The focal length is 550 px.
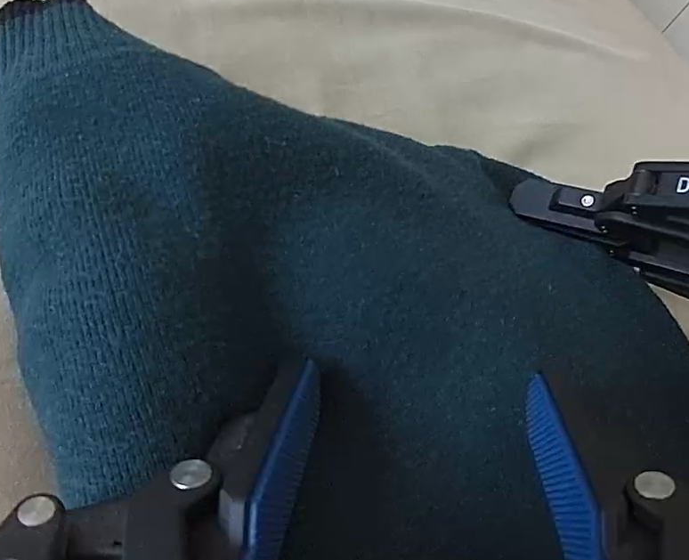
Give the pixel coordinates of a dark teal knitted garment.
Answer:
[262, 242]

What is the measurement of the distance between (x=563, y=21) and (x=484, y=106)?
0.976ft

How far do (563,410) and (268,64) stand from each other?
195 mm

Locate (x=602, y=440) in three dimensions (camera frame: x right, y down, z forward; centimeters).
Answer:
(4.4, 2.9, 8.5)

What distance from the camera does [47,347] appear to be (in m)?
0.10

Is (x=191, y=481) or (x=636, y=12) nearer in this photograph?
(x=191, y=481)

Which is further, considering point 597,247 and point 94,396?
point 597,247

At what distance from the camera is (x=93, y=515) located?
2.97 inches

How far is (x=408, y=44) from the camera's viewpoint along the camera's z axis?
30.1 cm

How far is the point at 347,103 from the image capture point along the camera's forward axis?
239 mm

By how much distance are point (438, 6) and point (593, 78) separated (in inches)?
6.77

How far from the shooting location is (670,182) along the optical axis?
145 millimetres

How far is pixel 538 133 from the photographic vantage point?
1.015ft

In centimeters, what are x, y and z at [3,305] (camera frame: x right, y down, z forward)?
(-8.8, 0.8, 12.1)

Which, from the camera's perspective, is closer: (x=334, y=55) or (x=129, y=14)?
(x=129, y=14)

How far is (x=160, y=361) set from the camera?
10.4 centimetres

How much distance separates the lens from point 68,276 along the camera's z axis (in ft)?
0.35

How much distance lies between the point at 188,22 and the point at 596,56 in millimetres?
423
